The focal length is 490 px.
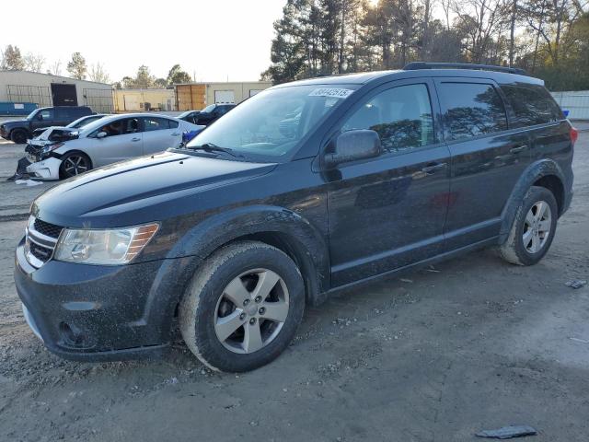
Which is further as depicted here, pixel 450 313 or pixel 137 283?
pixel 450 313

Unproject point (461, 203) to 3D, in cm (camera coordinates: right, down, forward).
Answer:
(139, -15, 403)

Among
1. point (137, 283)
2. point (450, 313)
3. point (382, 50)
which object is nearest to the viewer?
point (137, 283)

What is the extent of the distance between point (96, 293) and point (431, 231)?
8.30 ft

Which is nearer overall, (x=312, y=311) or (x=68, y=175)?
(x=312, y=311)

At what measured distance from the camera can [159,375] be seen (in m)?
3.02

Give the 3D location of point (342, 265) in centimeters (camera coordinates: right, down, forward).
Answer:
(34, 31, 340)

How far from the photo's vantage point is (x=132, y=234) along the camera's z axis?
2596mm

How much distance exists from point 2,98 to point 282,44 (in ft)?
95.2

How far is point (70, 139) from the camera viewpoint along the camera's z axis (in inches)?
434

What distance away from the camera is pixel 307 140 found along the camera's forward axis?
3266 millimetres

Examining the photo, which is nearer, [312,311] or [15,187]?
[312,311]

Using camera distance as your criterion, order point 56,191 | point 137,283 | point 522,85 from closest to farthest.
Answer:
point 137,283 < point 56,191 < point 522,85

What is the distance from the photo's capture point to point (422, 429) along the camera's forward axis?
251 centimetres

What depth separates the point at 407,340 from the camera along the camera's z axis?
136 inches

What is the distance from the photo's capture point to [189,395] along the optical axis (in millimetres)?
2809

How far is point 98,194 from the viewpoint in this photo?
284cm

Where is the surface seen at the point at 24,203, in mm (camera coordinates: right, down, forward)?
(-4524, -285, 8125)

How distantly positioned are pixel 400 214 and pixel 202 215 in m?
1.57

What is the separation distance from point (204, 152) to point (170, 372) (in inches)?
63.4

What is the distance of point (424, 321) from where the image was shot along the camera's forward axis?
3.72 metres

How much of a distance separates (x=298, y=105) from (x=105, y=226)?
5.97 feet

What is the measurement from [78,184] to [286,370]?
179cm
